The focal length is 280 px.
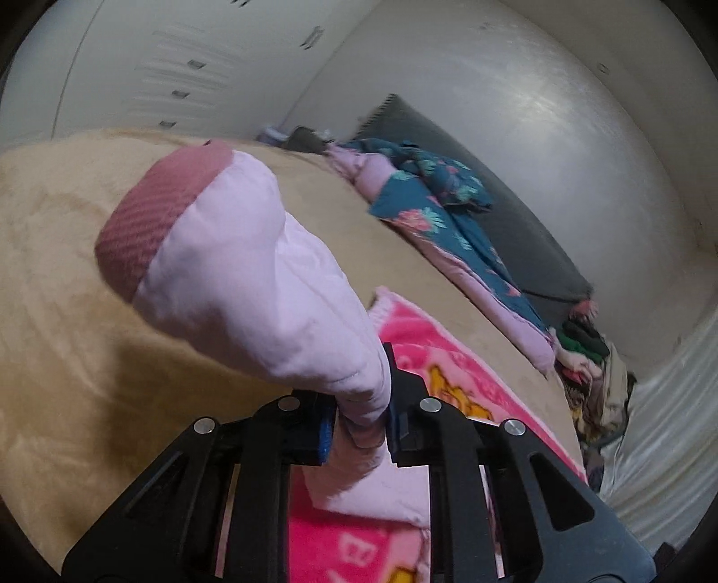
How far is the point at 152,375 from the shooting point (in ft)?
0.679

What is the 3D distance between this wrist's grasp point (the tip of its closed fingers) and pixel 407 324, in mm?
434

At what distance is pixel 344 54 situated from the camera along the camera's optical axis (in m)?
1.793

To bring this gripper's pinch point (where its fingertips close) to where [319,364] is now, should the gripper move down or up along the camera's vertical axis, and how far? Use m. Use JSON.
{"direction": "up", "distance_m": 0.018}

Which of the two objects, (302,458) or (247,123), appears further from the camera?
(247,123)

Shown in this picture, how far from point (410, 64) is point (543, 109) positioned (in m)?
1.130

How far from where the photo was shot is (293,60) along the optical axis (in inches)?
62.46

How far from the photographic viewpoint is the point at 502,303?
115.7 cm

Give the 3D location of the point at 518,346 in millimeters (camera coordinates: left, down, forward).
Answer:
(-745, 289, 1117)

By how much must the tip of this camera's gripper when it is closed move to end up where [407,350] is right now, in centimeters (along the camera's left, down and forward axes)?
(-8.6, 8.1, 34.5)

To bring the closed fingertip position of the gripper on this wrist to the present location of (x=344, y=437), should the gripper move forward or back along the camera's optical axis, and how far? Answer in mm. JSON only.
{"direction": "back", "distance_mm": 39}

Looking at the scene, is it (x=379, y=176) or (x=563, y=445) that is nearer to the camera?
(x=563, y=445)

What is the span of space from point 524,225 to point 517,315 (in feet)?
2.914

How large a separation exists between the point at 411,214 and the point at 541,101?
5.614 ft

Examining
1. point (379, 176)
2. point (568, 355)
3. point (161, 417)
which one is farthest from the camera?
point (568, 355)

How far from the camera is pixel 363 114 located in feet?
6.380

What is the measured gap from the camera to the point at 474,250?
4.226 feet

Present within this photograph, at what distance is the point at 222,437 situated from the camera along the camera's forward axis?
0.202ft

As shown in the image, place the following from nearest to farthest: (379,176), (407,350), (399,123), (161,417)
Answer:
1. (161,417)
2. (407,350)
3. (379,176)
4. (399,123)

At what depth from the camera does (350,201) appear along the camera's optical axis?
1075 mm

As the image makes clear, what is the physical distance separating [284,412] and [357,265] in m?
0.628

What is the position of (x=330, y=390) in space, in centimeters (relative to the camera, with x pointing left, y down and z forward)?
(0.7, 2.5, 6.3)

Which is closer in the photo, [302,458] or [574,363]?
[302,458]

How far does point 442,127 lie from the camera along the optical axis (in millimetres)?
1801

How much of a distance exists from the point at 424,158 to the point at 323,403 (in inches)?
56.13

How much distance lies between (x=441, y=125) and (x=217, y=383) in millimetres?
2181

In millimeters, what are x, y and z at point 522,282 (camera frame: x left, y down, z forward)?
(-1179, -17, 1744)
